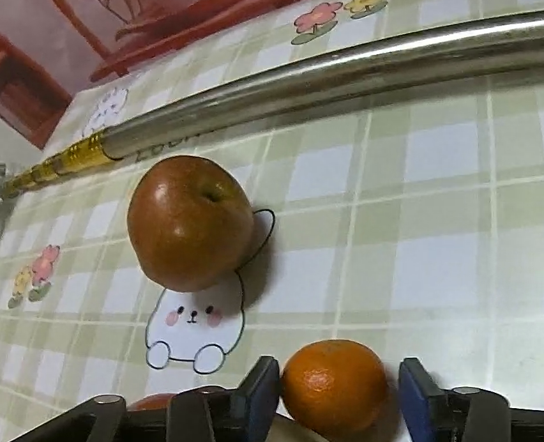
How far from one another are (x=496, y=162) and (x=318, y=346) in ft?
0.366

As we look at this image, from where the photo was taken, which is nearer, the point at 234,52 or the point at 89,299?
the point at 89,299

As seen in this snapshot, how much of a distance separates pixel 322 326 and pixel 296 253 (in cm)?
4.3

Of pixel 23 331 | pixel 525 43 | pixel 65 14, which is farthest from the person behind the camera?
pixel 65 14

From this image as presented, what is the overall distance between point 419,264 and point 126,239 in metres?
0.214

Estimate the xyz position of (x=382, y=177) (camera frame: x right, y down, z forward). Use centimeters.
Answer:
(5.2, -2.1, 22.5)

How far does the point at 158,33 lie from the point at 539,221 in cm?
62.6

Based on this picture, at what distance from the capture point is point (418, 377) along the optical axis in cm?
11.6

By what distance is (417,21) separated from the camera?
0.913 feet

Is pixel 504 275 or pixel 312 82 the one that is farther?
pixel 312 82

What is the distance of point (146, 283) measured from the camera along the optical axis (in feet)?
0.939

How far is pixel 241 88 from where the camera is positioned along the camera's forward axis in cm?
28.9

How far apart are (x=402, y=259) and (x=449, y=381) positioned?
0.057 metres

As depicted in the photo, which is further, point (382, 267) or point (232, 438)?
point (382, 267)

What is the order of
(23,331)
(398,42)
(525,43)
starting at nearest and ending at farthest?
(525,43)
(398,42)
(23,331)

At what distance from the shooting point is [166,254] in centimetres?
21.6

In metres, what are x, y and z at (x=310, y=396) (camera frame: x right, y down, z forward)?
(0.012, 0.058, 0.151)

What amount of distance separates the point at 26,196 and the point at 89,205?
180 millimetres

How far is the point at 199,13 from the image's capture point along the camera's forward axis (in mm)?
619

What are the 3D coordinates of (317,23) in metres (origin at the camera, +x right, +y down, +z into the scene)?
(0.031, -0.153, 0.346)

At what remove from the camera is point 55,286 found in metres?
0.357

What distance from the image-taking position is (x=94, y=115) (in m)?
0.510

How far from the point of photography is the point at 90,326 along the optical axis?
0.299 meters
